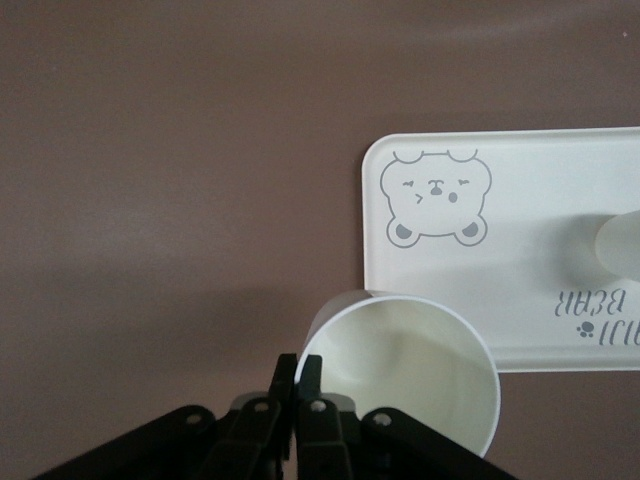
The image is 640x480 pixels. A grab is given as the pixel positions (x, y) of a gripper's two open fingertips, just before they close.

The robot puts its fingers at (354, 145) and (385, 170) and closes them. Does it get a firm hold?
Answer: Yes

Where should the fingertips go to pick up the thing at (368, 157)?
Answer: [[356, 146], [383, 169]]

